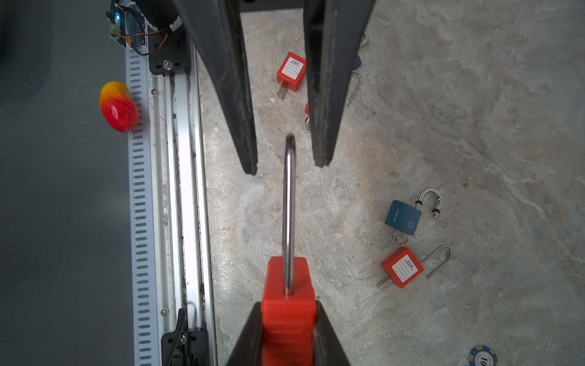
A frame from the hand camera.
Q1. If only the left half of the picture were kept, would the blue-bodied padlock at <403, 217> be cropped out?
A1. yes

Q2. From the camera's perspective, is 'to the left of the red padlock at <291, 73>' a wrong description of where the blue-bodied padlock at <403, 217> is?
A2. yes

